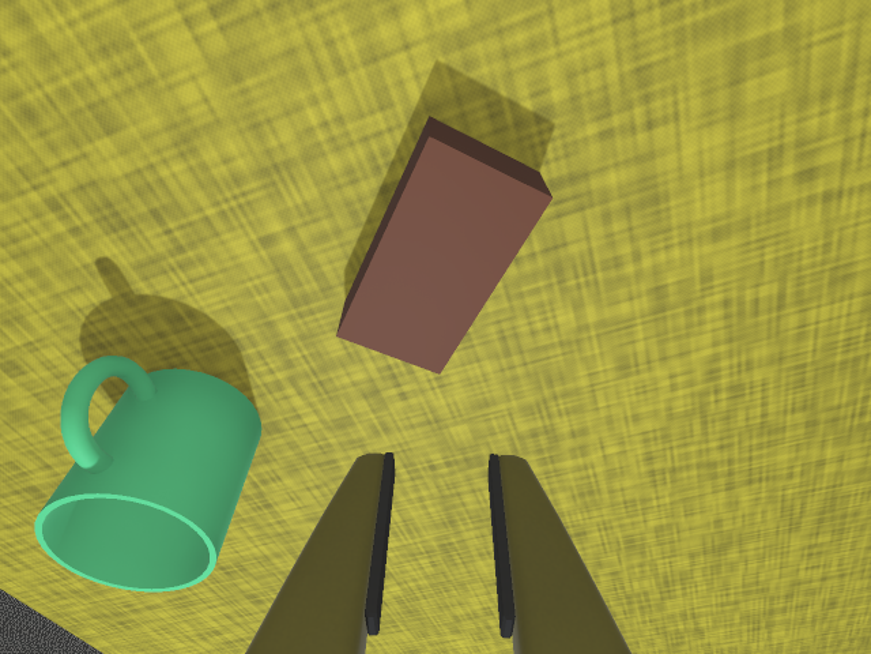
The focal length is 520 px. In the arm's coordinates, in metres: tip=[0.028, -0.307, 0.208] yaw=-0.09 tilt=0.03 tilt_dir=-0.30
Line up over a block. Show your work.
Block: at (441, 247)
Spot straight below the gripper: (436, 244)
Offset right in the image ≈ 0.002 m
Offset up in the image ≈ -0.002 m
Image right, in the arm's axes = (cos(yaw), sin(yaw)) = (cos(-0.09), sin(-0.09)) = (0.996, -0.090)
Image up, in the arm's axes = (-sin(yaw), cos(yaw)) = (0.090, 0.996)
Move = offset right × image right + offset up × image up = 0.002 × (0.996, -0.090) + (-0.002) × (0.090, 0.996) = (0.002, -0.002) m
Target = tip + move = (0.028, -0.307) + (0.002, -0.002) = (0.030, -0.309) m
Distance to move = √(0.002² + (-0.002)²) = 0.003 m
Lined up before moving (within 0.02 m)? 0.003 < 0.02, so yes
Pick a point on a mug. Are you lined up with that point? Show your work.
Mug: at (155, 462)
Spot straight below the gripper: (436, 244)
Offset right in the image ≈ -0.126 m
Offset up in the image ≈ -0.092 m
Image right, in the arm's axes = (cos(yaw), sin(yaw)) = (cos(-0.09), sin(-0.09)) = (0.996, -0.090)
Image up, in the arm's axes = (-sin(yaw), cos(yaw)) = (0.090, 0.996)
Move = offset right × image right + offset up × image up = -0.126 × (0.996, -0.090) + (-0.092) × (0.090, 0.996) = (-0.134, -0.080) m
Target = tip + move = (0.028, -0.307) + (-0.134, -0.080) = (-0.106, -0.387) m
Distance to move = √((-0.134)² + (-0.080)²) = 0.156 m
Lined up (within 0.02 m)? 0.156 ≥ 0.02, so no
